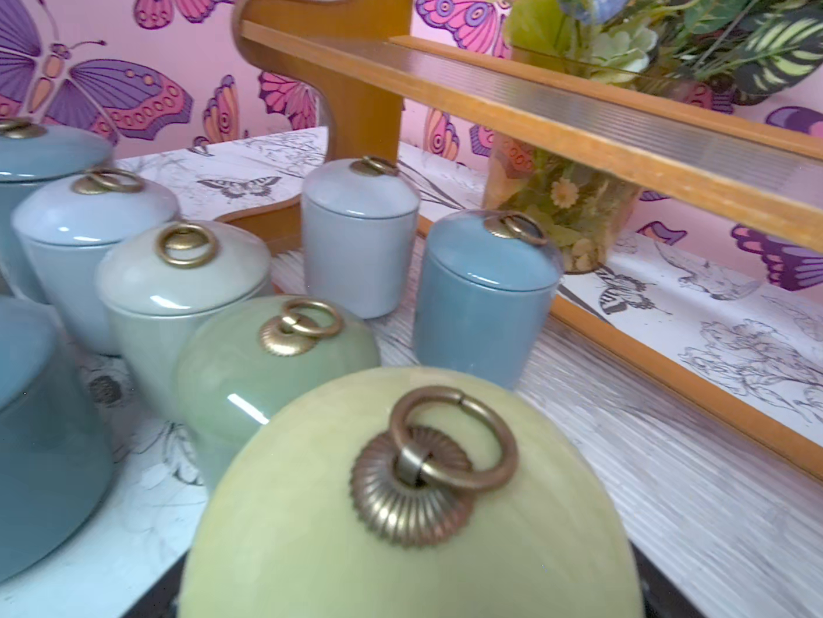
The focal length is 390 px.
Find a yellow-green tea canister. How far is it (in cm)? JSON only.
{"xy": [406, 542], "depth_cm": 6.2}
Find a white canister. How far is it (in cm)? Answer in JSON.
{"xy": [360, 240], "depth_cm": 23.3}
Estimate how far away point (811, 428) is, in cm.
27.0
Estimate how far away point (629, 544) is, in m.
0.07
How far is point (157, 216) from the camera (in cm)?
21.4
